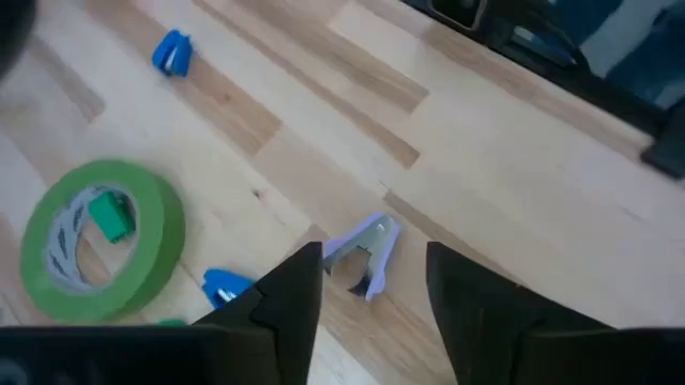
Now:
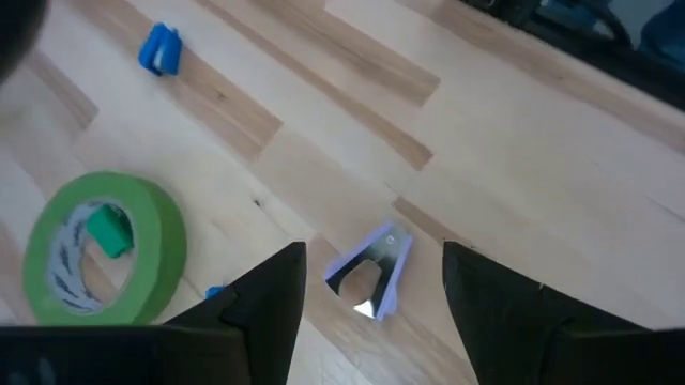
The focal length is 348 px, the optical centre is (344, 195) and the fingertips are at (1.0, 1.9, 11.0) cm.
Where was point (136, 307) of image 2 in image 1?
[130, 291]
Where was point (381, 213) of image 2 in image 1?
[372, 205]
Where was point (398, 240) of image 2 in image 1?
[387, 228]
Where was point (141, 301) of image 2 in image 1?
[136, 285]
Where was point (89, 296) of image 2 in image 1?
[82, 280]
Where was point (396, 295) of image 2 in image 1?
[384, 278]
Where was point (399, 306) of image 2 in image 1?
[386, 288]
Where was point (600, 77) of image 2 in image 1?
[566, 95]
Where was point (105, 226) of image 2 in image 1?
[107, 211]
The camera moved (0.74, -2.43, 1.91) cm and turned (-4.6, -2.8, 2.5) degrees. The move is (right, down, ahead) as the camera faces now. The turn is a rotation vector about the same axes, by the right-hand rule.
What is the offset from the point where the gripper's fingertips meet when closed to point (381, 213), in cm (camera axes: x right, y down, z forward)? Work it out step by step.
Same point in image 1: (372, 205)
Lens distortion: small
With the camera's turn undone = (372, 205) rotated by (4.6, 2.8, -2.5) degrees = (389, 175)
Shift in y = 175 - 213 = -38 px
Pixels from centre = 175 - 195 = -20 px
Depth = (focal length × move down - pixels from centre × move ahead) / shift = (348 × (-2.43) - (-20) × 1.91) / (-38) = (-845.64 - (-38.2)) / (-38) = -807.44 / (-38) = 21.2 cm
Right of the camera = (x - centre x) × depth / focal length = (381 - 344) × 21.2 / 348 = 2.3 cm
Down from the camera = (y - centre y) × depth / focal length = (213 - 195) × 21.2 / 348 = 1.1 cm
From the fingertips = (right, down, depth) - fingertips = (2.3, 1.1, 21.2) - (1.0, 1.9, 11.0) = (1.3, -0.8, 10.2) cm
Would the fingertips close on that exact spot? no
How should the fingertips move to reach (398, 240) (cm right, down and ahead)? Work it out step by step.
Same point in image 1: (387, 228)
Lens distortion: small
With the camera's turn undone = (387, 228) rotated by (4.6, 2.8, -2.5) degrees = (405, 198)
Shift in y = 198 - 240 = -42 px
Pixels from centre = 198 - 195 = 3 px
Depth = (focal length × move down - pixels from centre × move ahead) / shift = (348 × (-2.43) - 3 × 1.91) / (-42) = (-845.64 - 5.73) / (-42) = -851.37 / (-42) = 20.3 cm
Right of the camera = (x - centre x) × depth / focal length = (398 - 344) × 20.3 / 348 = 3.1 cm
Down from the camera = (y - centre y) × depth / focal length = (240 - 195) × 20.3 / 348 = 2.6 cm
From the fingertips = (right, down, depth) - fingertips = (3.1, 2.6, 20.3) - (1.0, 1.9, 11.0) = (2.1, 0.7, 9.3) cm
Would the fingertips close on that exact spot? no
